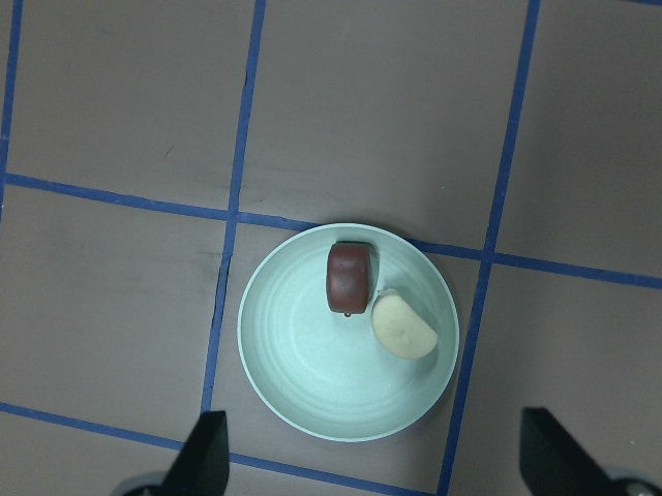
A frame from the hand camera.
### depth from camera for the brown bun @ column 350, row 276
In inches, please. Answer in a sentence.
Measured from the camera, the brown bun @ column 350, row 276 is 16.2 inches away.

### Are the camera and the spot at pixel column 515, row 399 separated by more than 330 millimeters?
Yep.

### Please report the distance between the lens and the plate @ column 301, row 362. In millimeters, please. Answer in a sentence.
The camera sees the plate @ column 301, row 362 at a depth of 461 millimeters.

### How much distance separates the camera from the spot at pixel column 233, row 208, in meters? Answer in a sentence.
Seen from the camera, the spot at pixel column 233, row 208 lies at a depth of 0.460 meters.

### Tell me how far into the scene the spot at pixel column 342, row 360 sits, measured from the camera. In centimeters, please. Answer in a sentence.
The spot at pixel column 342, row 360 appears at a camera distance of 45.8 centimeters.

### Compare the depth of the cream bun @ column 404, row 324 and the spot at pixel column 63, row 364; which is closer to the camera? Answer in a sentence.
Of the cream bun @ column 404, row 324 and the spot at pixel column 63, row 364, the camera is closer to the cream bun @ column 404, row 324.

